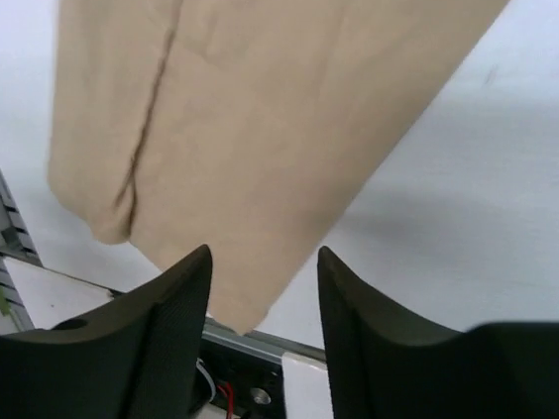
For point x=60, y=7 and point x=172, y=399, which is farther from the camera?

point x=60, y=7

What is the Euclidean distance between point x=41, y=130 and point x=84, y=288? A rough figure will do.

approx. 18 centimeters

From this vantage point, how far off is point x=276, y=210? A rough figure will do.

approx. 27 centimeters

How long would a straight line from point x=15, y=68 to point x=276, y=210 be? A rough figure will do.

approx. 26 centimeters

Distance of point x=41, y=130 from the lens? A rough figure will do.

approx. 35 centimeters

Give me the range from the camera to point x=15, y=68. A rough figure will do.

approx. 33 centimeters

